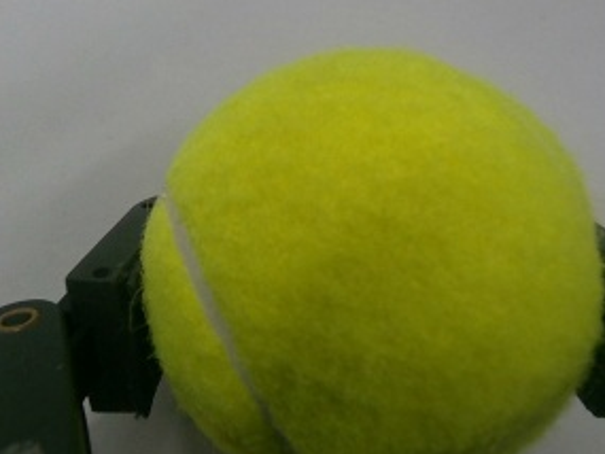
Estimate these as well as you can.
camera-to-spot at pixel (277, 7) distance (cm): 13.7
extra camera distance the spot at pixel (446, 1) compared to the spot at pixel (143, 183) (cm): 3.0
real distance the spot at pixel (277, 7) to the spot at pixel (35, 346) (cm): 11.4
the spot at pixel (572, 431) z-depth (cm): 10.2
the spot at pixel (100, 293) range from camera (cm): 7.0
